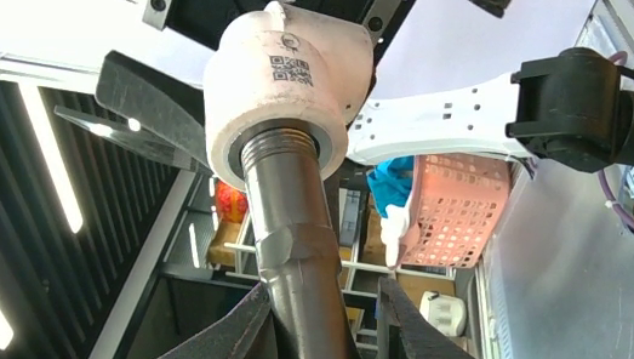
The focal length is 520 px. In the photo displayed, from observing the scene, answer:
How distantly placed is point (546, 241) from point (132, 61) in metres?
0.630

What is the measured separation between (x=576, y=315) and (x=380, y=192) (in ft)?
1.556

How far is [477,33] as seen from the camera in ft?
2.360

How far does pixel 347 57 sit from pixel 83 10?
28.23 inches

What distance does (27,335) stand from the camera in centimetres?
319.7

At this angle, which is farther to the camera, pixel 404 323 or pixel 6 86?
pixel 6 86

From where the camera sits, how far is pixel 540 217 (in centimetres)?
72.6

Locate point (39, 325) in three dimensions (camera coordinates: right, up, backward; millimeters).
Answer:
(-1730, -918, -3308)

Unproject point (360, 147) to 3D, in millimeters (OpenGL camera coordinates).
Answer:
(45, 32, -534)

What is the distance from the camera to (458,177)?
0.866 meters

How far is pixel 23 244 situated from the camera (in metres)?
3.076

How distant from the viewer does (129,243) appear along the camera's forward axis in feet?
13.964

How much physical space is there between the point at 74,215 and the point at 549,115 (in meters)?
3.502

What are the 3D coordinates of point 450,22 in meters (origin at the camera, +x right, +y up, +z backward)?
(0.182, 0.212, -0.714)

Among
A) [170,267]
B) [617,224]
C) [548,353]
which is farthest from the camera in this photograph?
[170,267]

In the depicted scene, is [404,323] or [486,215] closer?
[404,323]

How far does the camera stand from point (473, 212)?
0.885 m

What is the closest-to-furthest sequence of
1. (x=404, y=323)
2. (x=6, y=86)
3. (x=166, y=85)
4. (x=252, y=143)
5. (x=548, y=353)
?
1. (x=404, y=323)
2. (x=252, y=143)
3. (x=166, y=85)
4. (x=548, y=353)
5. (x=6, y=86)

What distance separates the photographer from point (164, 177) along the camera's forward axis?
468.2 cm

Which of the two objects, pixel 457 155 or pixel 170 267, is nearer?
pixel 457 155

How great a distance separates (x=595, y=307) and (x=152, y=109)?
0.507 m

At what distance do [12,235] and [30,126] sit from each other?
59.8 cm

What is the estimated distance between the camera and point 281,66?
137 mm
